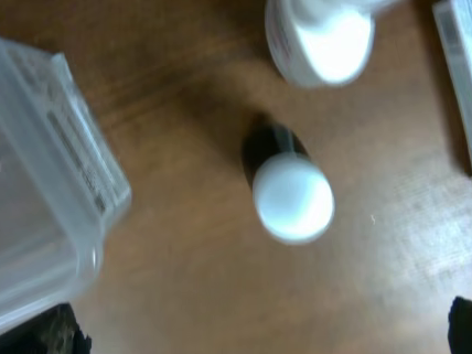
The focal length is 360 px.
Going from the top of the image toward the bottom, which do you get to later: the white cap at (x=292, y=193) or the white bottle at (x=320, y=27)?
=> The white cap
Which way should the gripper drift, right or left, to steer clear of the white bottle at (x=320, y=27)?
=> Left
